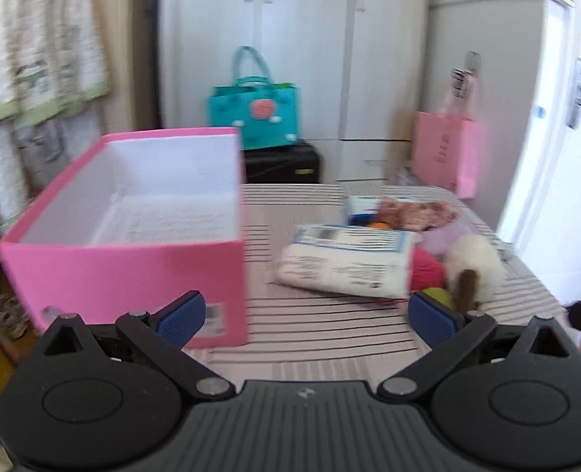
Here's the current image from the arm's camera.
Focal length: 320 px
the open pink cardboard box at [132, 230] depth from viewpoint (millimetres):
387
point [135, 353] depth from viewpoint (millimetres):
75
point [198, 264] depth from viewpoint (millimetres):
200
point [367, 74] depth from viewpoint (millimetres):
1130
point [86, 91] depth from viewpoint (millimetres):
887
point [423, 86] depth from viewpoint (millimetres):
1183
